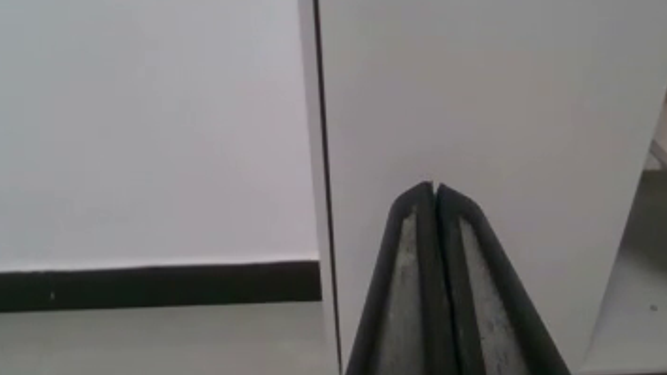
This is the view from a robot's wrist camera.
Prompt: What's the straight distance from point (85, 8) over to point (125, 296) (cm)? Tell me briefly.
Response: Straight-line distance, point (85, 8) to point (125, 296): 43.5 cm.

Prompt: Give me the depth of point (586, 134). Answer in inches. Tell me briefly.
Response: Point (586, 134) has a depth from the camera of 19.5 in.

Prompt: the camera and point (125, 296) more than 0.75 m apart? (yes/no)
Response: yes

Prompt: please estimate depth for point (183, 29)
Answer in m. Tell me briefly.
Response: Point (183, 29) is at a depth of 0.766 m.

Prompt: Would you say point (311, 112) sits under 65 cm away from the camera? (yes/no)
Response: yes

